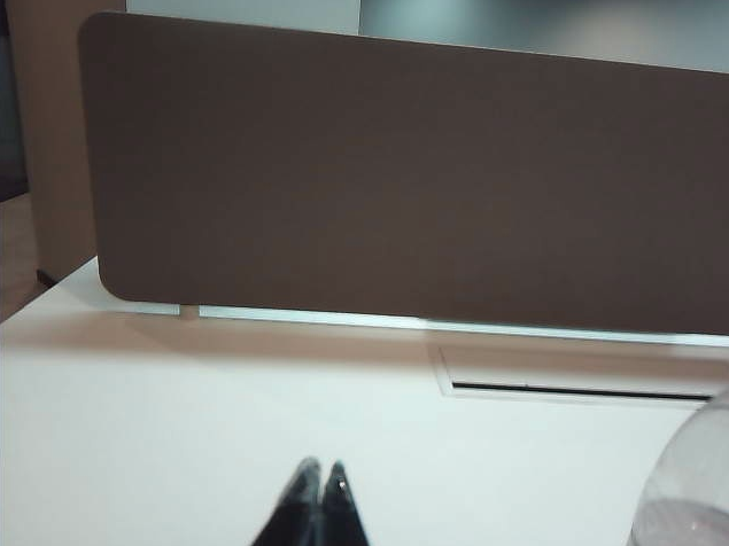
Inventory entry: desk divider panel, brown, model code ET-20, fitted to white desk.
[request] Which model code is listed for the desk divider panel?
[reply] The listed model code is ET-20.
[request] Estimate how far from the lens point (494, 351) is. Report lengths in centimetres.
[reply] 65.8 cm
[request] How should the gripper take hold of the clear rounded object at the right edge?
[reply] Grip it gently around its sides and keep it steady, since it looks smooth and could slip or be squeezed out of shape.
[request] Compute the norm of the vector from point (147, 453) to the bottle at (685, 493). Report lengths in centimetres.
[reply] 39.2 cm
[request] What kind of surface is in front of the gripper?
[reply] A smooth white desktop
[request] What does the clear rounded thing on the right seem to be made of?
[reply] It seems to be made of transparent plastic or glass.
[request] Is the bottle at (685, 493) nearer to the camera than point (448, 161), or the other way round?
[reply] the bottle at (685, 493)
